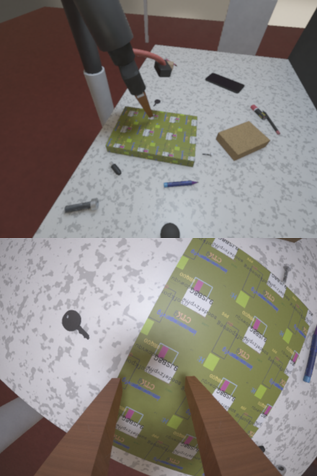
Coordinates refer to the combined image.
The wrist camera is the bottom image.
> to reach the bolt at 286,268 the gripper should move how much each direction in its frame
right by 17.4 centimetres, up by 11.5 centimetres, forward by 7.6 centimetres
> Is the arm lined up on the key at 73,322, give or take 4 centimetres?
no
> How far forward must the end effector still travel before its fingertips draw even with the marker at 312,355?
4.0 centimetres
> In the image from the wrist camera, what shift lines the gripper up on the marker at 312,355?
right by 22.4 centimetres, up by 0.8 centimetres
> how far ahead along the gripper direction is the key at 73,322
6.6 centimetres
